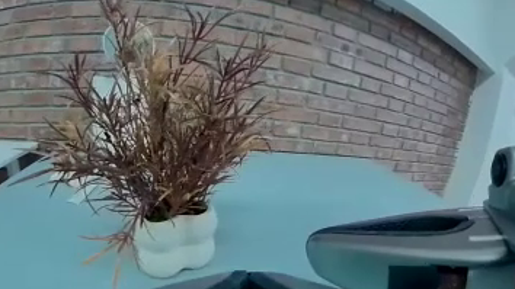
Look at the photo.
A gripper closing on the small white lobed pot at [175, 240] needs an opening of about 9.0 cm.
